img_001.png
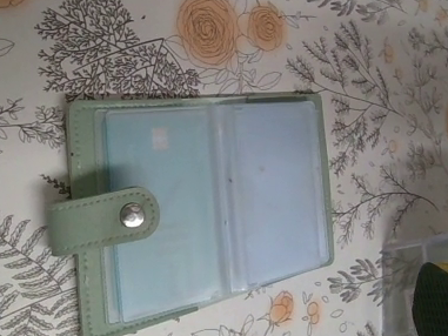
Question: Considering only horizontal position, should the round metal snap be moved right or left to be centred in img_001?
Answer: right

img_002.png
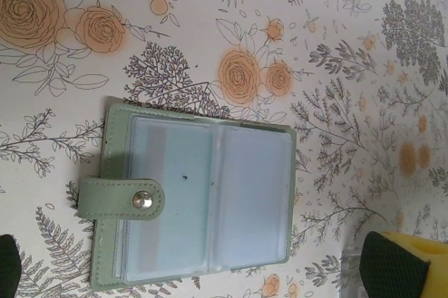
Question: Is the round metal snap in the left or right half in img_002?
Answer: left

